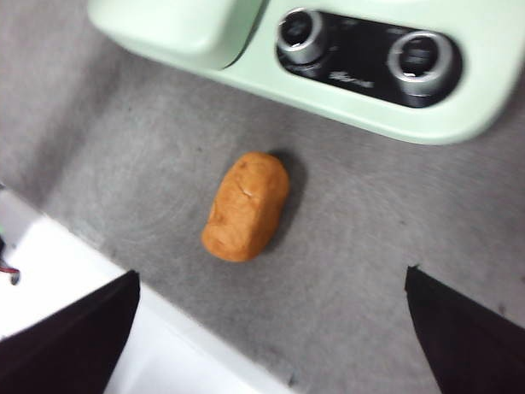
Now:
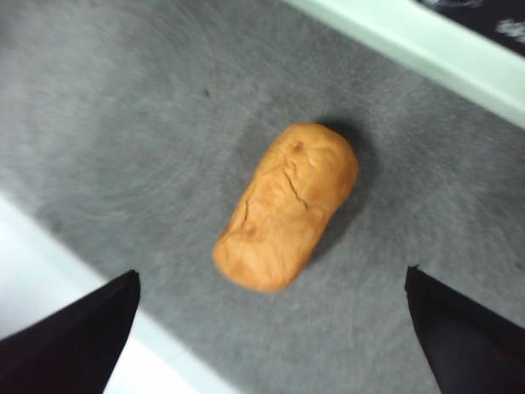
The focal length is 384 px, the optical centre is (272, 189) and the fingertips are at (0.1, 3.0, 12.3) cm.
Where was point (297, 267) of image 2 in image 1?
[249, 237]
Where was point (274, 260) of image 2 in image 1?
[235, 234]
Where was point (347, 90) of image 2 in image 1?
[282, 131]
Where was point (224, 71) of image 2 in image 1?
[209, 134]
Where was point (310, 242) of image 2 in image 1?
[254, 219]
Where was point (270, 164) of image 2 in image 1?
[227, 177]
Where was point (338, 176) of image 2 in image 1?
[266, 177]
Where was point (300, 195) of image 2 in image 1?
[244, 191]
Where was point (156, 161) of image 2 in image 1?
[173, 198]
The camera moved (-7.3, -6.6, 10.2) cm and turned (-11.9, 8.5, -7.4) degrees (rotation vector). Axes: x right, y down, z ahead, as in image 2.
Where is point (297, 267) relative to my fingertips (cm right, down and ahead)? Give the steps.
In image 1: (249, 237)
Lens distortion: small
Corrected for the turn = (249, 237) rotated by (11.9, -8.5, 7.4) degrees = (190, 150)
Parallax in y = 150 - 267 = -117 px
Pixels from centre = 150 - 189 = -39 px
Depth = (focal length * move down - pixels from centre * move ahead) / parallax = (384 * (-6.6) - (-39) * 10.2) / (-117) = (-2534.4 - (-397.8)) / (-117) = -2136.6 / (-117) = 18.3 cm
Right of the camera = (x - centre x) * depth / focal length = (297 - 272) * 18.3 / 384 = 1.2 cm
Down from the camera = (y - centre y) * depth / focal length = (267 - 189) * 18.3 / 384 = 3.7 cm
Offset = (right, down, depth) - fingertips = (1.2, 3.7, 18.3) - (0.1, 3.0, 12.3) = (1.1, 0.7, 6.0) cm
Would the fingertips close on that exact spot? no
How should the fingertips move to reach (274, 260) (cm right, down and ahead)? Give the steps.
In image 1: (235, 234)
Lens distortion: small
Corrected for the turn = (235, 234) rotated by (11.9, -8.5, 7.4) degrees = (176, 145)
Parallax in y = 145 - 260 = -115 px
Pixels from centre = 145 - 189 = -44 px
Depth = (focal length * move down - pixels from centre * move ahead) / parallax = (384 * (-6.6) - (-44) * 10.2) / (-115) = (-2534.4 - (-448.8)) / (-115) = -2085.6 / (-115) = 18.1 cm
Right of the camera = (x - centre x) * depth / focal length = (274 - 272) * 18.1 / 384 = 0.1 cm
Down from the camera = (y - centre y) * depth / focal length = (260 - 189) * 18.1 / 384 = 3.3 cm
Offset = (right, down, depth) - fingertips = (0.1, 3.3, 18.1) - (0.1, 3.0, 12.3) = (0.0, 0.3, 5.8) cm
Would the fingertips close on that exact spot? no
